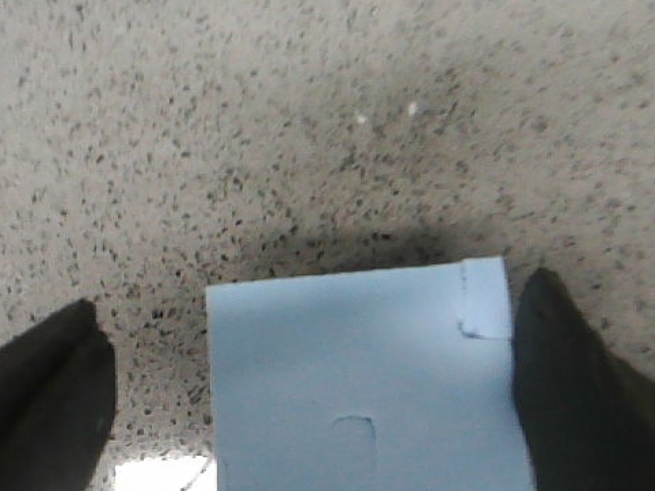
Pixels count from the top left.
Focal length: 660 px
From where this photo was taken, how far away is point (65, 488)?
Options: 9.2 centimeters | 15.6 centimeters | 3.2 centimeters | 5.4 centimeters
9.2 centimeters
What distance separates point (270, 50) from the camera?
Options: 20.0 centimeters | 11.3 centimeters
20.0 centimeters
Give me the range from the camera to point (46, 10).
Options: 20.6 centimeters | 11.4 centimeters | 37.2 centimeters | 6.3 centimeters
20.6 centimeters
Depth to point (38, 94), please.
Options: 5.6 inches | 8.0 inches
8.0 inches
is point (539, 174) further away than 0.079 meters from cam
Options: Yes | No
Yes
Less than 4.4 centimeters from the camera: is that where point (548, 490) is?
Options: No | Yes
No
